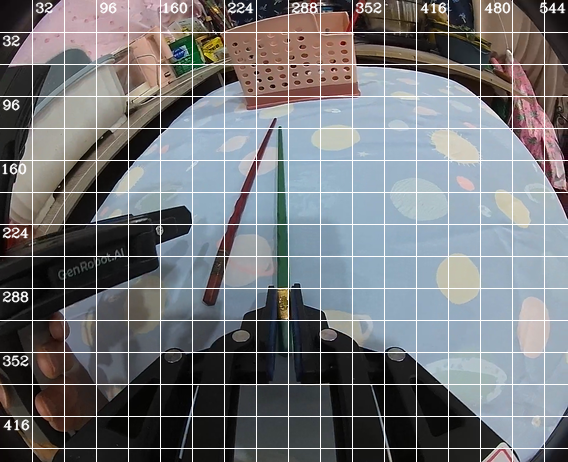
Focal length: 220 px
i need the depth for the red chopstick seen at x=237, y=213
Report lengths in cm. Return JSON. {"answer_cm": 17.6}
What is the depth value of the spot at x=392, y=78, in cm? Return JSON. {"answer_cm": 31.7}
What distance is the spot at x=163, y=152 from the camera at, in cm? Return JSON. {"answer_cm": 30.2}
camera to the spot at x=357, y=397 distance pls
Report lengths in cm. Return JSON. {"answer_cm": 4.7}
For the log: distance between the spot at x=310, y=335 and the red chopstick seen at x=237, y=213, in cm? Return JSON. {"answer_cm": 12.2}
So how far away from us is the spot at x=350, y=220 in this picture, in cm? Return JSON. {"answer_cm": 15.1}
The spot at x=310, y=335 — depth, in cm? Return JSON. {"answer_cm": 8.1}
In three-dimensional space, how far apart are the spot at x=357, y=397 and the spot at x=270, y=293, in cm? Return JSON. {"answer_cm": 7.2}
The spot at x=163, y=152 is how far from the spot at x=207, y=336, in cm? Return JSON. {"answer_cm": 31.0}
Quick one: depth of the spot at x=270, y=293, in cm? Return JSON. {"answer_cm": 11.2}
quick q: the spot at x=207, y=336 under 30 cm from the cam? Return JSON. {"answer": true}
